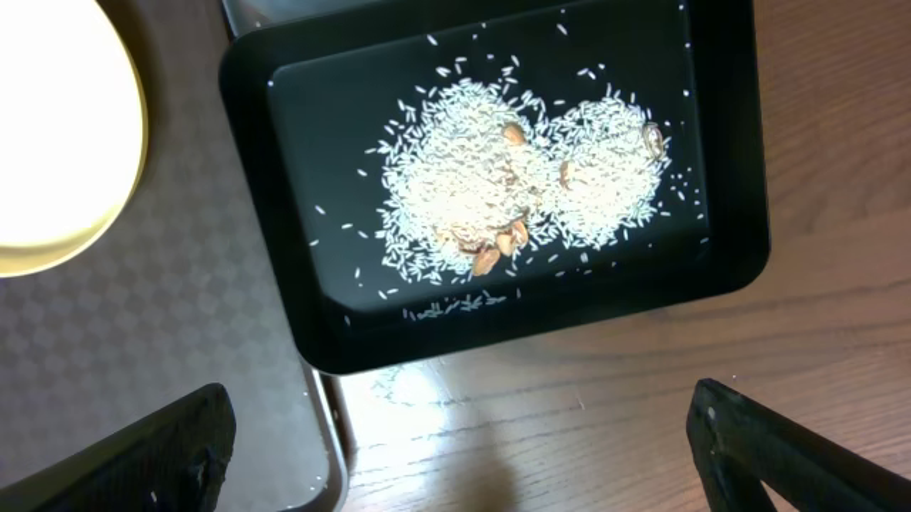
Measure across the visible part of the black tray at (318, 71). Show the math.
Actual span ≈ 27.9 cm
Edge pixels: (258, 210), (758, 105)
Apparent span = √((758 - 258)² + (210 - 105)²) = 511 px
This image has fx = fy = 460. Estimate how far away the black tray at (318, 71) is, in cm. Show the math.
Distance = focal length · actual span / apparent span = 460 · 27.9 / 511 = 25.1 cm
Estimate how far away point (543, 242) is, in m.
0.29
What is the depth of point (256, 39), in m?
0.23
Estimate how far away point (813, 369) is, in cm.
31.8
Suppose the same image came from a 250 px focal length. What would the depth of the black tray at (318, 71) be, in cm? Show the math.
Distance = focal length · actual span / apparent span = 250 · 27.9 / 511 = 13.6 cm
